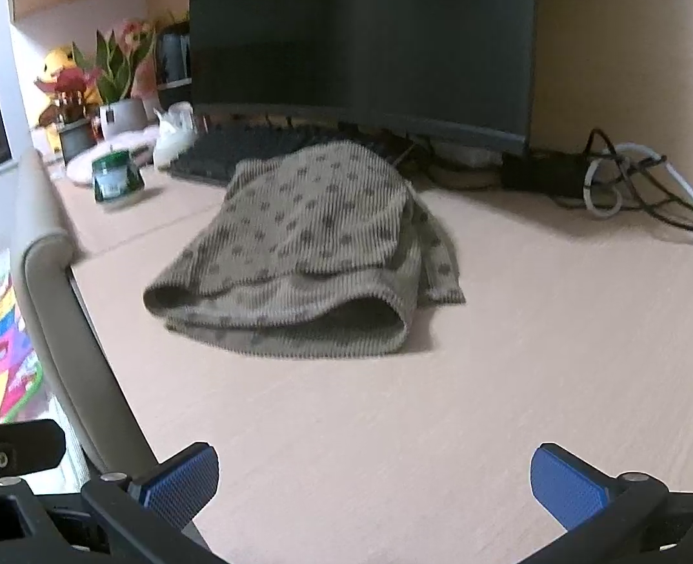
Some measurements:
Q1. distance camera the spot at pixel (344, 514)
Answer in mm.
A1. The spot at pixel (344, 514) sits about 218 millimetres away.

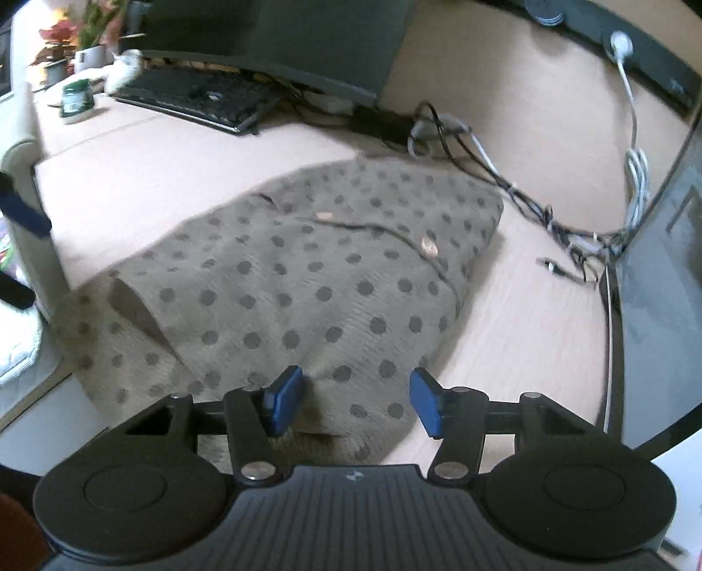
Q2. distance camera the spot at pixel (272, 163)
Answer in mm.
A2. The spot at pixel (272, 163) sits about 364 millimetres away.

